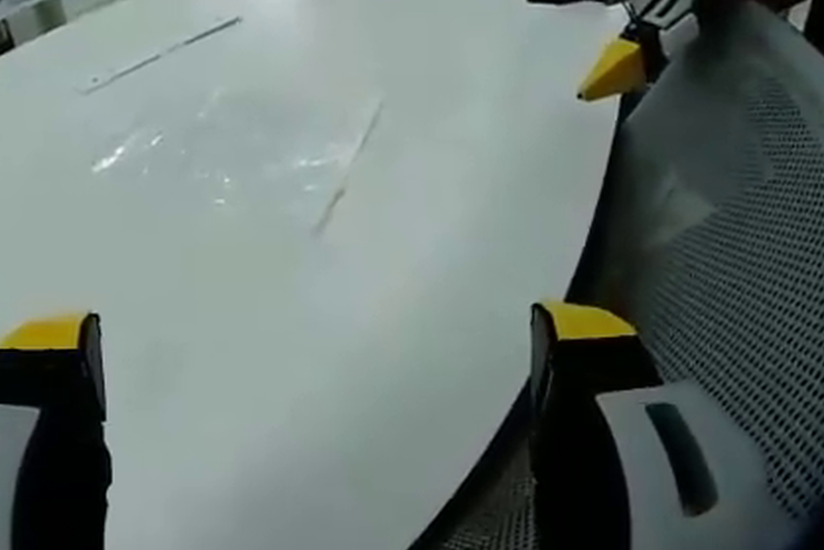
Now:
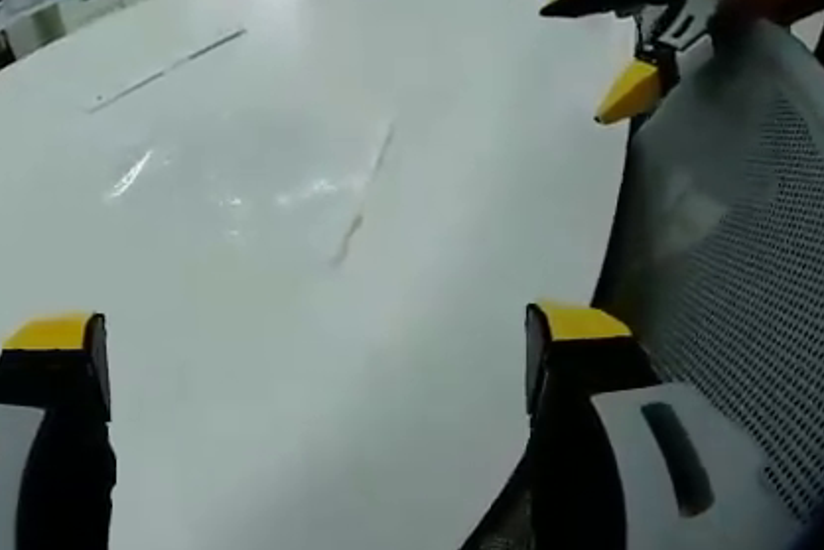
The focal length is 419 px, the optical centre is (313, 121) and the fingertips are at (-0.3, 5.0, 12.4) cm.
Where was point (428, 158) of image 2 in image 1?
[415, 138]
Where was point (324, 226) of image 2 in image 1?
[308, 198]
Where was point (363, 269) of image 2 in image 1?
[349, 242]
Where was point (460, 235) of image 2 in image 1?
[444, 211]
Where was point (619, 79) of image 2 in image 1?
[602, 57]
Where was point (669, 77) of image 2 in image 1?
[653, 56]
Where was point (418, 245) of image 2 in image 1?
[401, 219]
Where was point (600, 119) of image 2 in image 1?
[583, 96]
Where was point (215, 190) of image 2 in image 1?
[204, 167]
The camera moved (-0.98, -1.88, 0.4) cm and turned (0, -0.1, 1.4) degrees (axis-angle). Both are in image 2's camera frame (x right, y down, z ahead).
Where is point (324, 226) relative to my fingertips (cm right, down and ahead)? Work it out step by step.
Match in image 1: (308, 198)
Lens distortion: small
Corrected for the turn = (308, 198) rotated by (0, 0.1, -1.4) degrees = (311, 198)
Parallax in y = 198 - 226 = -28 px
Pixels from centre = 198 - 121 = 77 px
Depth = (focal length * move down - pixels from centre * move ahead) / parallax = (419 * (-1.88) - 77 * 0.4) / (-28) = (-787.72 - 30.8) / (-28) = -818.52 / (-28) = 29.2 cm
Right of the camera ≈ 0.8 cm
Down from the camera ≈ 7.5 cm
From the fingertips = (right, down, depth) - fingertips = (0.8, 7.5, 29.2) - (-0.3, 5.0, 12.4) = (1.1, 2.5, 16.8) cm
If I closed now, would that point be between the fingertips? no
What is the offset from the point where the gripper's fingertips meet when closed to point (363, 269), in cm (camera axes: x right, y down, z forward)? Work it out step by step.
Match in image 1: (349, 242)
Lens distortion: too large to triangulate
Estimated depth ≈ 25.5 cm
Right of the camera ≈ 3.2 cm
Down from the camera ≈ 9.5 cm
From the fingertips = (right, down, depth) - fingertips = (3.2, 9.5, 25.5) - (-0.3, 5.0, 12.4) = (3.5, 4.5, 13.1) cm
If I closed now, would that point be between the fingertips? no
